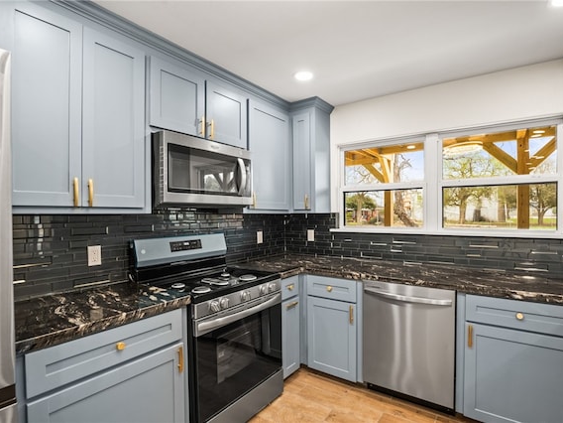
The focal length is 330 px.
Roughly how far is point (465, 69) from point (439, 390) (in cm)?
224

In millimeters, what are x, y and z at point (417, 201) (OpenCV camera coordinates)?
(1207, -92, 2876)

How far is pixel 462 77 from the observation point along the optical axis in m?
2.51

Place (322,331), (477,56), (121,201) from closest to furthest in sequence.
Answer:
(121,201), (477,56), (322,331)

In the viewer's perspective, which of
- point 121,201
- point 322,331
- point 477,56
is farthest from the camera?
point 322,331

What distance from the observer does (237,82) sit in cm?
252

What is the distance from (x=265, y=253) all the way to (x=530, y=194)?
89.0 inches

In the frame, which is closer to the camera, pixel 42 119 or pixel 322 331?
pixel 42 119

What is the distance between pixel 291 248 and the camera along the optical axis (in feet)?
11.5

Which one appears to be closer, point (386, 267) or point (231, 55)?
point (231, 55)

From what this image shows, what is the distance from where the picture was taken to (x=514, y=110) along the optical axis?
7.71 ft

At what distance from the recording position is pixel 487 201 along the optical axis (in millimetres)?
2555

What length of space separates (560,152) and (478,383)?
1677 mm

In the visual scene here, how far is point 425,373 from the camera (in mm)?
2173

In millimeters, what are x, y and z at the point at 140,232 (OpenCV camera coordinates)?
(-935, 141, 2206)

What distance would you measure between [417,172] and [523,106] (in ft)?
2.87

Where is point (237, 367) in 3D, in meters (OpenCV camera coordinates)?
(-0.27, 0.95, 2.02)

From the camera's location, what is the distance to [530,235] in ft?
7.59

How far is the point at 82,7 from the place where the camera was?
1630 mm

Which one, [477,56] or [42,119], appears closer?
[42,119]

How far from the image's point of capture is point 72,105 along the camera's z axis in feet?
5.29

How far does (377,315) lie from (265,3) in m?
2.06

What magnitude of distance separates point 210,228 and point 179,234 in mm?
312
